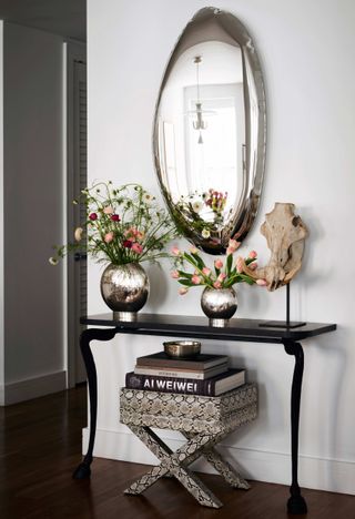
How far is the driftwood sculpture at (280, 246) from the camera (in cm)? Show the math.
Endpoints: (292, 203), (258, 283)
True size ≈ 36.9 cm
Size in the image = √((292 − 258)² + (283 − 203)²) = 87 px
Focal length ≈ 850 px
Depth = focal length × true size ÷ size in the image = 850 × 36.9 ÷ 87 = 360.5 cm
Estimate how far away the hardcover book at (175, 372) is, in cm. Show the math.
Endpoints: (134, 372), (227, 369)
True size ≈ 39.8 cm
Size in the image = √((227 − 134)² + (372 − 369)²) = 93 px
Depth = focal length × true size ÷ size in the image = 850 × 39.8 ÷ 93 = 363.8 cm
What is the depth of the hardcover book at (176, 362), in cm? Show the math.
Endpoints: (136, 358), (227, 362)
True size ≈ 39.1 cm
Size in the image = √((227 − 136)² + (362 − 358)²) = 91 px
Depth = focal length × true size ÷ size in the image = 850 × 39.1 ÷ 91 = 365.2 cm
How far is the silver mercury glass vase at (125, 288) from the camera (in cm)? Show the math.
Endpoints: (124, 264), (124, 321)
True size ≈ 26.0 cm
Size in the image = 321 − 264 = 57 px
Depth = focal length × true size ÷ size in the image = 850 × 26.0 ÷ 57 = 387.7 cm
